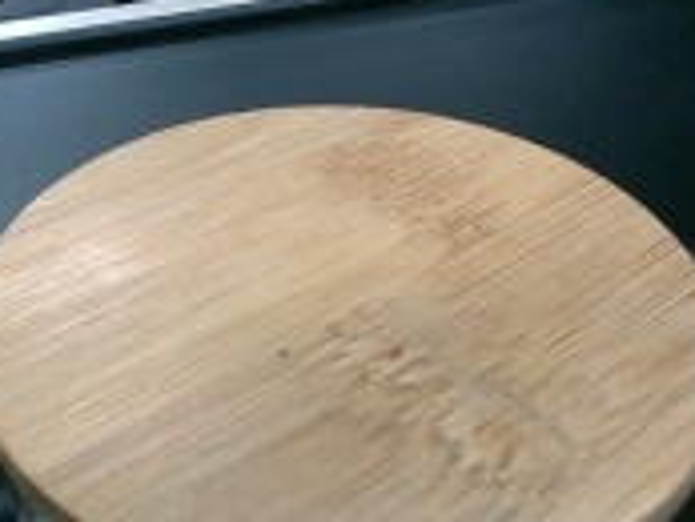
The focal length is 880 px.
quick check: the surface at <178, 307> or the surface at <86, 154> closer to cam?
surface at <178, 307>
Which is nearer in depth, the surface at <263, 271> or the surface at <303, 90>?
surface at <263, 271>
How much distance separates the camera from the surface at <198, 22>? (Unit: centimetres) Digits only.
30.9
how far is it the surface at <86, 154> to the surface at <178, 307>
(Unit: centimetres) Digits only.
19.0
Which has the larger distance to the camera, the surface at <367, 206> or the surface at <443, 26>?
surface at <443, 26>
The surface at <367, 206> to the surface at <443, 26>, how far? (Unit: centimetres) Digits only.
26.1
